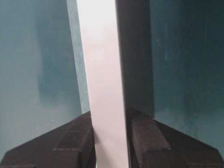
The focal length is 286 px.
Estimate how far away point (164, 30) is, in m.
0.15
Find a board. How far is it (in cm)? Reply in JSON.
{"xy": [108, 124], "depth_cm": 12.3}
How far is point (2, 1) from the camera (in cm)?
15.3
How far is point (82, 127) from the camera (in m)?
0.12
